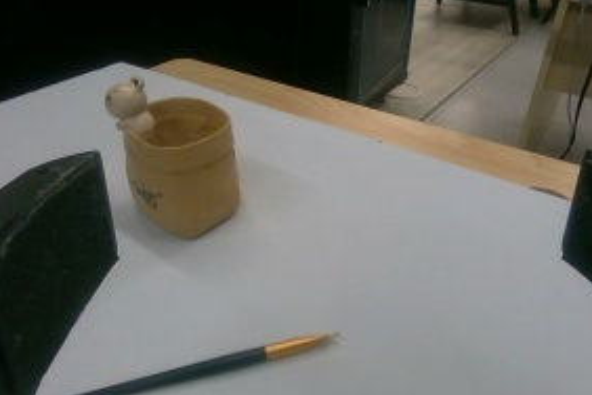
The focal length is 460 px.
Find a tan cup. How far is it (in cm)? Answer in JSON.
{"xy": [181, 156], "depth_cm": 28.7}
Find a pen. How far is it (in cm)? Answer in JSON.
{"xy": [255, 356], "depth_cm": 24.2}
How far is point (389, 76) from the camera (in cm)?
211.0
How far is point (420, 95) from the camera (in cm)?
227.4
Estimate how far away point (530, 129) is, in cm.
158.3
